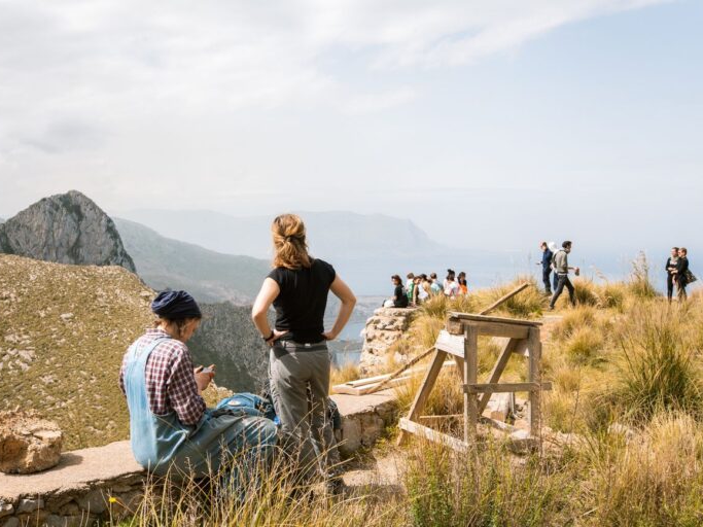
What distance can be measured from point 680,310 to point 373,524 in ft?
33.0

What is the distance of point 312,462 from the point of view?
3.83 m

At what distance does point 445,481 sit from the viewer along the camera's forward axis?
366cm

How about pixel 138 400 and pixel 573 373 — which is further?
pixel 573 373

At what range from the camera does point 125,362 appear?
3650 millimetres

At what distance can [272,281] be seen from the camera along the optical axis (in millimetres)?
3894

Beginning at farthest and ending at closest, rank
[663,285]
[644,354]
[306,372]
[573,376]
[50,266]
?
[50,266] → [663,285] → [573,376] → [644,354] → [306,372]

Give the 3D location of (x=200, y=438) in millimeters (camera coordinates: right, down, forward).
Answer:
(-922, 1070, 3586)

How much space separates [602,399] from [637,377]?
45cm

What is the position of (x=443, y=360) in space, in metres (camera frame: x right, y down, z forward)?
(0.83, 0.88, 5.35)

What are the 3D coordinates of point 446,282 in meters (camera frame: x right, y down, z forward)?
(2.73, 0.55, 17.01)

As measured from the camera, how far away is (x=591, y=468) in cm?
445

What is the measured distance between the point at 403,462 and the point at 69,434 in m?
20.2

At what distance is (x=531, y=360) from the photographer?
5069 millimetres

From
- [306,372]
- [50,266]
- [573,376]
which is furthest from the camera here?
[50,266]

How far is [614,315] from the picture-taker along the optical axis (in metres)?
12.4

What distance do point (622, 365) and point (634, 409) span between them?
84 centimetres

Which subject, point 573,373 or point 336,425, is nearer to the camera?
point 336,425

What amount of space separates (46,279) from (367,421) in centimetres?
3298

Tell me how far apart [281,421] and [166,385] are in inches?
38.3

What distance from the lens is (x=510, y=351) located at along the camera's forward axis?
5.36 m

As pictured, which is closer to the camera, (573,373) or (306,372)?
(306,372)

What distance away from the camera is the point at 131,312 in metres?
31.8
